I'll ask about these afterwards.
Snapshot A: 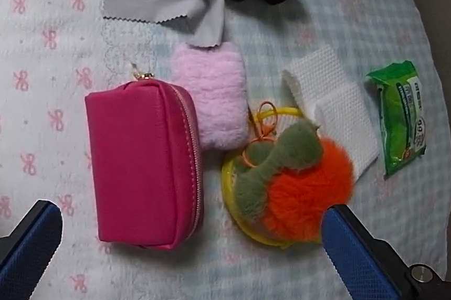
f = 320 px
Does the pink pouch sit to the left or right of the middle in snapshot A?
Left.
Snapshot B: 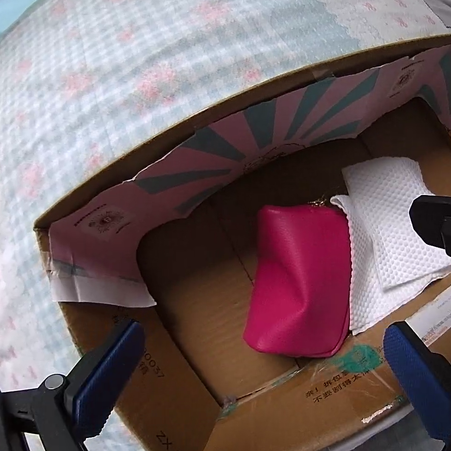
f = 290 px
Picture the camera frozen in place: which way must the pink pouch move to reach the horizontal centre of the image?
Left.
